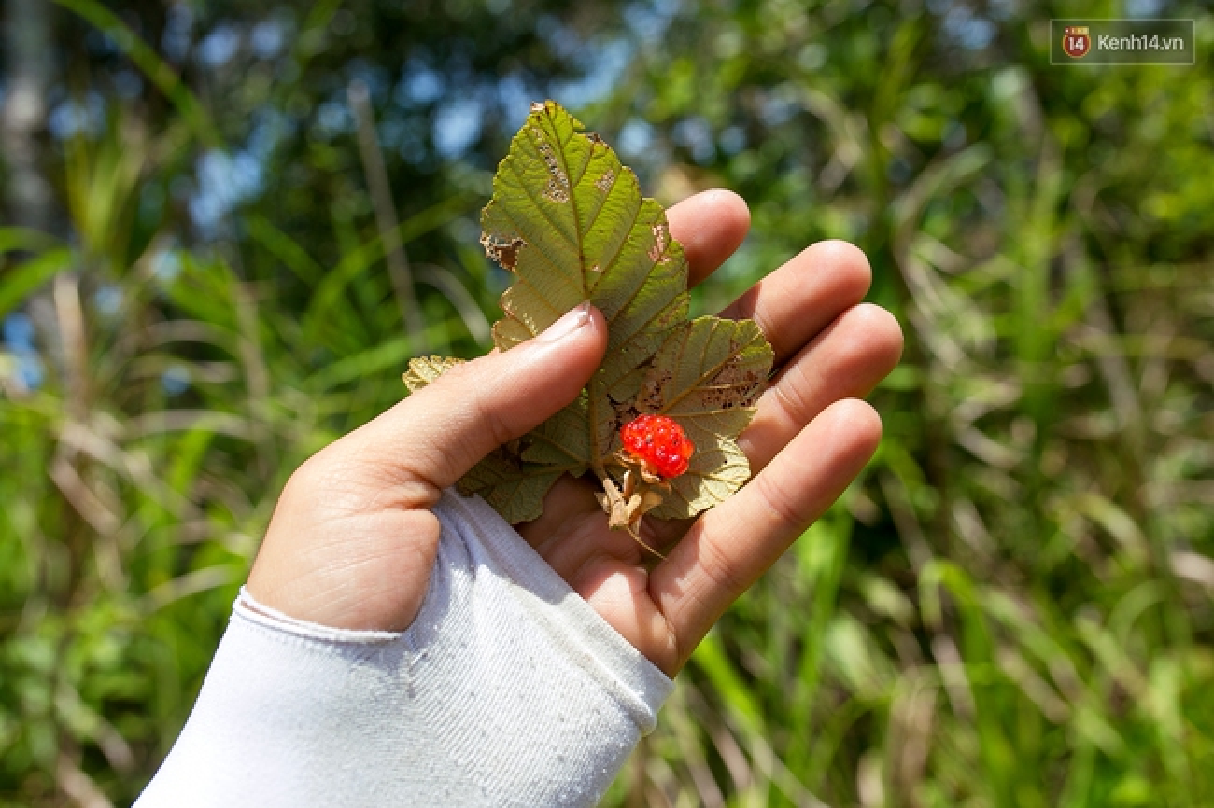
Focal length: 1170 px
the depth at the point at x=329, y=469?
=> 25.2 cm
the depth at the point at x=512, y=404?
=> 25.3 cm
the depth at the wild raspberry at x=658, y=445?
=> 25.7 cm
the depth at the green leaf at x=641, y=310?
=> 26.2 cm
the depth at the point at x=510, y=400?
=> 25.3 cm
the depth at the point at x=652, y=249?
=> 25.4 cm
